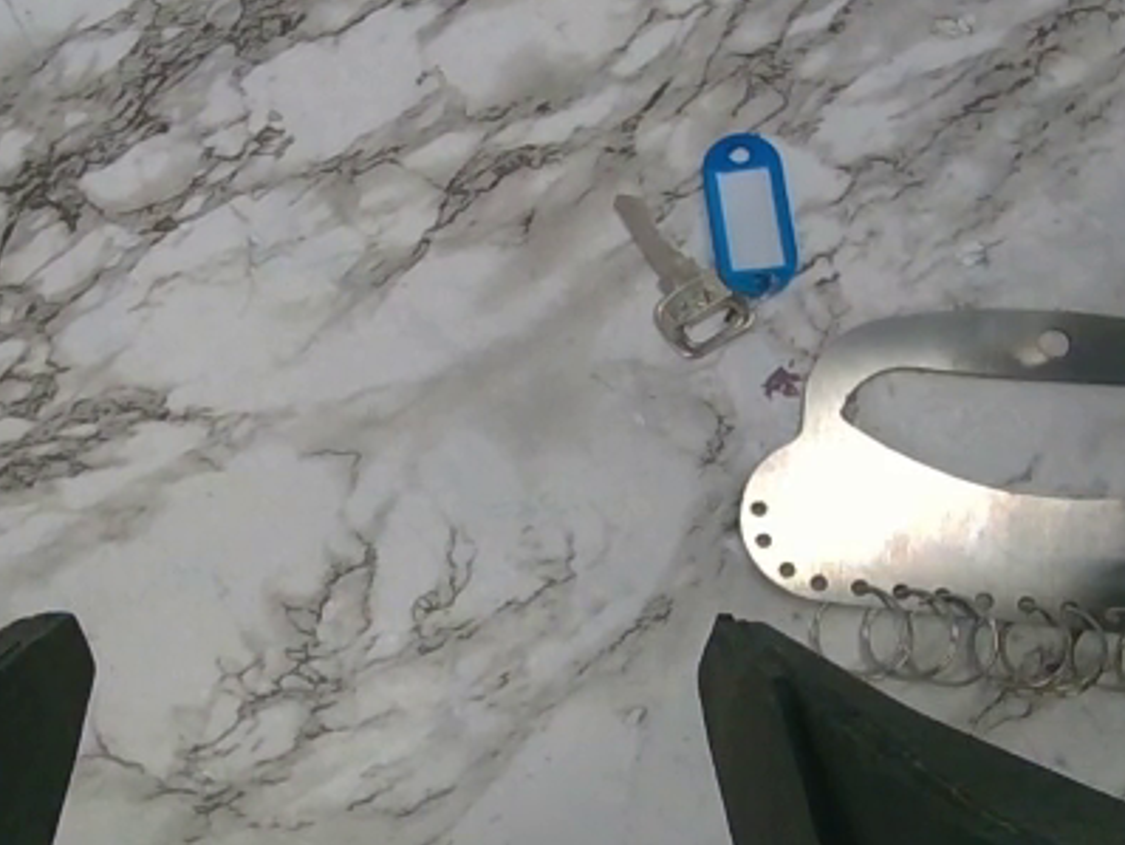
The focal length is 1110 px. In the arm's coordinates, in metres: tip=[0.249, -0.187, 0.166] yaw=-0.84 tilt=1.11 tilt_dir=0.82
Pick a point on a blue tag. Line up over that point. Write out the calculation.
Blue tag: pixel (744, 170)
Where the gripper would land: (519, 709)
Gap right in the image ≈ 0.068 m
Gap up in the image ≈ 0.147 m
Image right, in the arm's axes = (cos(yaw), sin(yaw)) = (cos(-0.84), sin(-0.84)) = (0.667, -0.745)
Image up, in the arm's axes = (-sin(yaw), cos(yaw)) = (0.745, 0.667)
Move = gap right × image right + gap up × image up = 0.068 × (0.667, -0.745) + 0.147 × (0.745, 0.667) = (0.155, 0.047) m
Target = tip + move = (0.249, -0.187) + (0.155, 0.047) = (0.404, -0.140) m
Distance to move = √(0.155² + 0.047²) = 0.162 m
Lined up before the move (within 0.02 m)? 0.162 ≥ 0.02, so no
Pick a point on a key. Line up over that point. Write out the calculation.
Key: pixel (693, 298)
Where the gripper would land: (519, 709)
Gap right in the image ≈ 0.052 m
Gap up in the image ≈ 0.110 m
Image right, in the arm's axes = (cos(yaw), sin(yaw)) = (cos(-0.84), sin(-0.84)) = (0.667, -0.745)
Image up, in the arm's axes = (-sin(yaw), cos(yaw)) = (0.745, 0.667)
Move = gap right × image right + gap up × image up = 0.052 × (0.667, -0.745) + 0.110 × (0.745, 0.667) = (0.117, 0.035) m
Target = tip + move = (0.249, -0.187) + (0.117, 0.035) = (0.366, -0.152) m
Distance to move = √(0.117² + 0.035²) = 0.122 m
Lined up before the move (within 0.02 m)? 0.122 ≥ 0.02, so no
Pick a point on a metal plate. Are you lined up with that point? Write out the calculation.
Metal plate: pixel (843, 510)
Where the gripper would land: (519, 709)
Gap right in the image ≈ 0.087 m
Gap up in the image ≈ 0.049 m
Image right, in the arm's axes = (cos(yaw), sin(yaw)) = (cos(-0.84), sin(-0.84)) = (0.667, -0.745)
Image up, in the arm's axes = (-sin(yaw), cos(yaw)) = (0.745, 0.667)
Move = gap right × image right + gap up × image up = 0.087 × (0.667, -0.745) + 0.049 × (0.745, 0.667) = (0.095, -0.032) m
Target = tip + move = (0.249, -0.187) + (0.095, -0.032) = (0.344, -0.219) m
Distance to move = √(0.095² + (-0.032)²) = 0.100 m
Lined up (within 0.02 m)? 0.100 ≥ 0.02, so no
